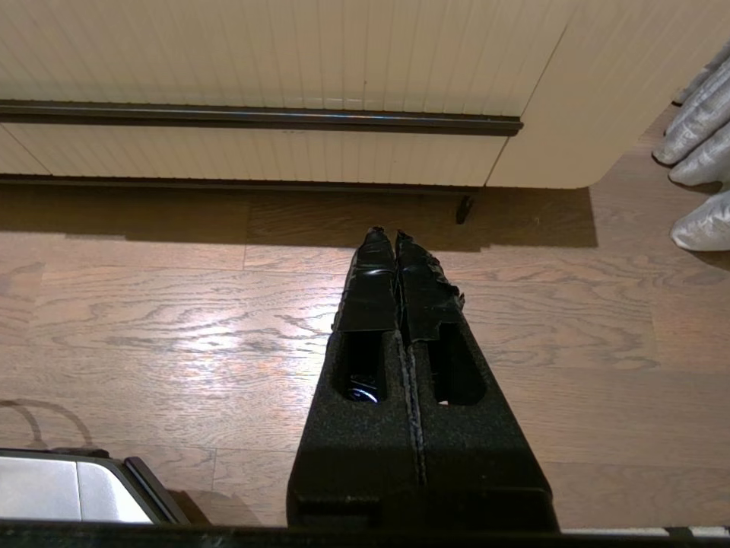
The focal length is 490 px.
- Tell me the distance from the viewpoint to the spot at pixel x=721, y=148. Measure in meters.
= 0.732
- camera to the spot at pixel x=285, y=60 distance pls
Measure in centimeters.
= 46.4
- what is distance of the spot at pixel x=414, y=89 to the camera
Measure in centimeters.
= 49.8
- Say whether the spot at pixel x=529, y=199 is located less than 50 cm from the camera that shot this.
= No.
